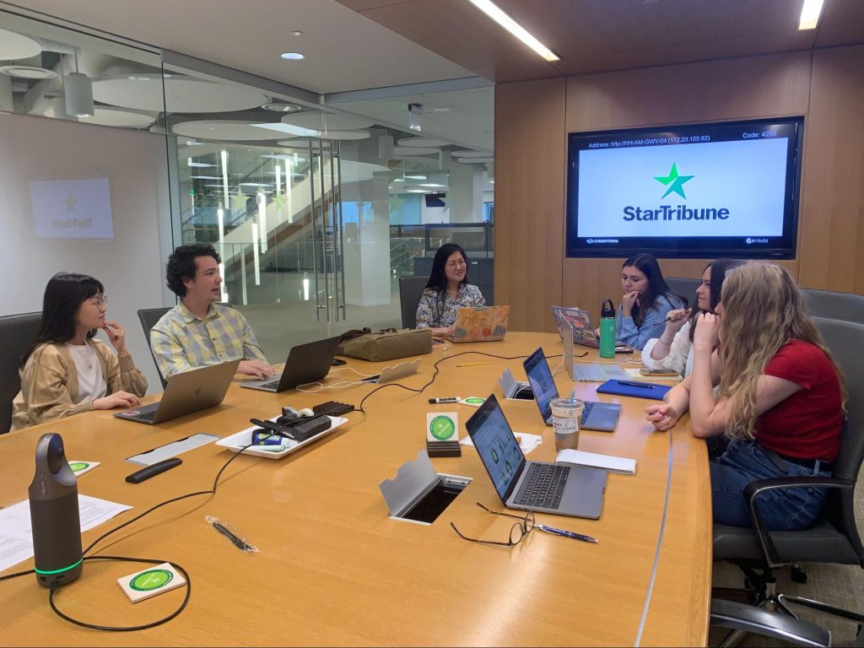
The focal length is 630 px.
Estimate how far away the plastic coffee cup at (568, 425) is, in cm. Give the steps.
Endpoints: (565, 398), (570, 449)
Actual size ≈ 14.7 cm
Size in the image = √((570 − 565)² + (449 − 398)²) = 51 px
Distance from the camera = focal length × actual size / size in the image = 630 × 14.7 / 51 = 181.6 cm
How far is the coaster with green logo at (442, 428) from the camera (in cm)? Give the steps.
Endpoints: (426, 427), (458, 427)
Actual size ≈ 9.4 cm
Size in the image = 458 − 426 = 32 px
Distance from the camera = focal length × actual size / size in the image = 630 × 9.4 / 32 = 185.1 cm
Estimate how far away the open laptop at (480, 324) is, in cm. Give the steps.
Endpoints: (453, 325), (508, 323)
Actual size ≈ 32.3 cm
Size in the image = √((508 − 453)² + (325 − 323)²) = 55 px
Distance from the camera = focal length × actual size / size in the image = 630 × 32.3 / 55 = 370.0 cm
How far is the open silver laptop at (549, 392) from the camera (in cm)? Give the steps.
Endpoints: (523, 363), (615, 429)
Actual size ≈ 38.6 cm
Size in the image = √((615 − 523)² + (429 − 363)²) = 113 px
Distance from the camera = focal length × actual size / size in the image = 630 × 38.6 / 113 = 215.2 cm
